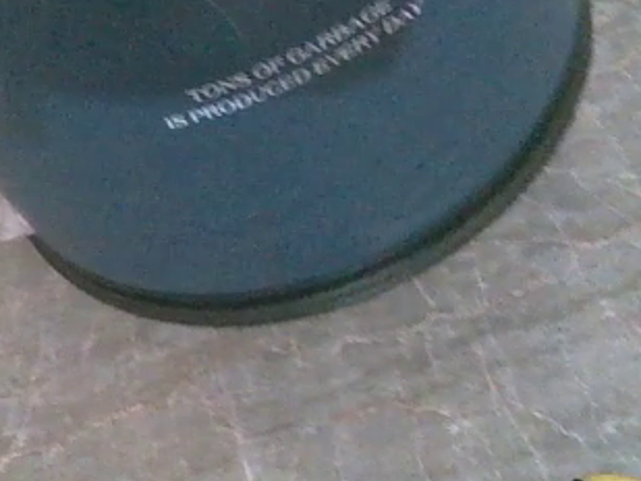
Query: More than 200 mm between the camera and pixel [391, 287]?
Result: Yes
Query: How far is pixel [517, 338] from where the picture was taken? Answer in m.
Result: It's about 0.245 m away.
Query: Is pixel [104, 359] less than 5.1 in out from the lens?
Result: No
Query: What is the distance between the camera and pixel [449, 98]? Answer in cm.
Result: About 21.9 cm.
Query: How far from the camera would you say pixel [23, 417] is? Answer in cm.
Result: Roughly 26.7 cm from the viewpoint.
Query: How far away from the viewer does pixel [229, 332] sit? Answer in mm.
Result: Approximately 267 mm.
